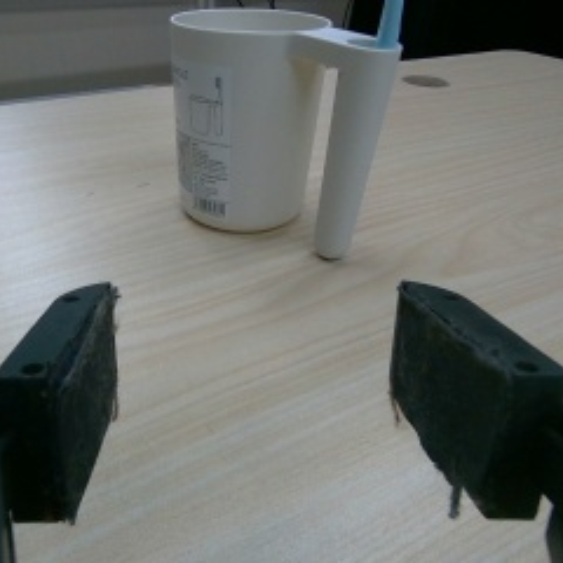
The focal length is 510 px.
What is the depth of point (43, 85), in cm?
152.5
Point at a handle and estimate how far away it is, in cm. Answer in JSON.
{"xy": [341, 50], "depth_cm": 19.7}
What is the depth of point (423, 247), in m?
0.26
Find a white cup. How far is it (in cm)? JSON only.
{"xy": [252, 55], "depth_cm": 21.4}
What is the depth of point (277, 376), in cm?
18.6
